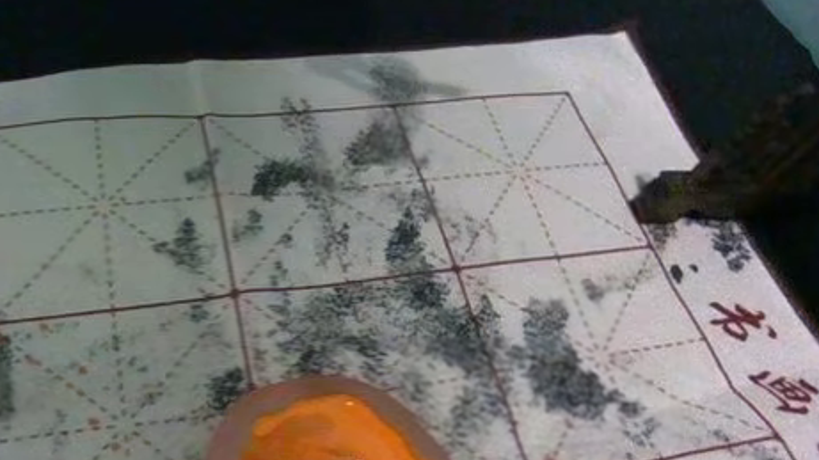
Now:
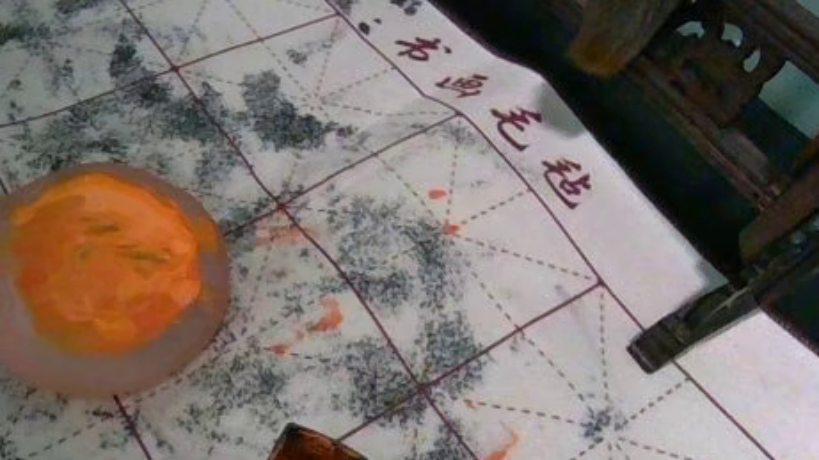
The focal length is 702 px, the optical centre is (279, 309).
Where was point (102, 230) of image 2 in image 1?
out of view
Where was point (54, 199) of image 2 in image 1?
[301, 415]
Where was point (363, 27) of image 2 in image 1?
[675, 272]
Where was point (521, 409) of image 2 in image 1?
out of view
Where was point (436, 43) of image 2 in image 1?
[759, 319]
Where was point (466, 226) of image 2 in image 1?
out of view
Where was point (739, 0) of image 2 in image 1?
out of view
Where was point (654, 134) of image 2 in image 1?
out of view
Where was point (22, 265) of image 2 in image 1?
out of view
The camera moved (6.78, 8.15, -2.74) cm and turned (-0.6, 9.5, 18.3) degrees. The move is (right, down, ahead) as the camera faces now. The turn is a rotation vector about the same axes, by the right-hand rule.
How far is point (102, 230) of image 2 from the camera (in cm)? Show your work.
Match in image 1: out of view, so can't triangulate
Depth: about 27.3 cm
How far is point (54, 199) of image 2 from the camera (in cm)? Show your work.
Match in image 1: (301, 415)
Lens distortion: small
Without the rotation = (301, 415) rotated by (0.6, -9.5, -18.3) degrees = (217, 414)
Disparity in y = 414 - 199 = 215 px
Pixels from centre = 414 - 309 = 105 px
Depth = (focal length * move down - pixels from centre * move ahead) / disparity = (702 * 8.15 - 105 * (-2.74)) / 215 = (5721.3 - (-287.7)) / 215 = 6009 / 215 = 27.9 cm
